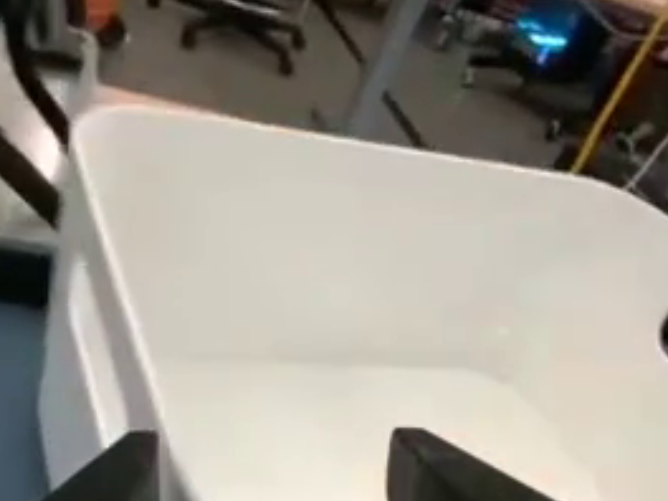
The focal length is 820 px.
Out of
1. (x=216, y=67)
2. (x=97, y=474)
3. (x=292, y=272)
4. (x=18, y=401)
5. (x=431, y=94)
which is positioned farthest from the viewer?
(x=431, y=94)

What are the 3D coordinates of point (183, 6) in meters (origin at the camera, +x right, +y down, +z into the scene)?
(-0.628, -1.000, 3.400)

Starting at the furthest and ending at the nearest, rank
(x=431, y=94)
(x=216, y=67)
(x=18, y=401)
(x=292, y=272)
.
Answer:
(x=431, y=94)
(x=216, y=67)
(x=292, y=272)
(x=18, y=401)

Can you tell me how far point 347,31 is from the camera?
147.23 inches

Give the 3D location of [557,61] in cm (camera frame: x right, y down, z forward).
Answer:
(94.6, -81.0, 385.6)

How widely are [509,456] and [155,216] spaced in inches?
5.72

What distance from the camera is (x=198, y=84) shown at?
2.79 m

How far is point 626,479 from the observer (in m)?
0.28

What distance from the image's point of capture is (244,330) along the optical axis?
26.1 cm

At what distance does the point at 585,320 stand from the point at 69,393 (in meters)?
0.19

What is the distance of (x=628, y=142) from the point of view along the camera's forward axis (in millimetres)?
3389

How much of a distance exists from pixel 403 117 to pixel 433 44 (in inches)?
37.80

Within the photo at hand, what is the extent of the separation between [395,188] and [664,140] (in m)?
3.20

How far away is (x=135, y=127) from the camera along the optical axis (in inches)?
8.15

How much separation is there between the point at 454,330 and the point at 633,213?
68mm

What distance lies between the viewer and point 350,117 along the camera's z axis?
8.945 ft

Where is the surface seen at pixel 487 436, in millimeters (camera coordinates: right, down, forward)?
(51, 63, 285)

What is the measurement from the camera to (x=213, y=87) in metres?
2.83

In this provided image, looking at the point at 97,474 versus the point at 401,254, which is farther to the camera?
the point at 401,254

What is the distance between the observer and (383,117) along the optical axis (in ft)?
10.71

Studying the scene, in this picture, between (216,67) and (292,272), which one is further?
(216,67)

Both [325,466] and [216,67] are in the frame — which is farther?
[216,67]
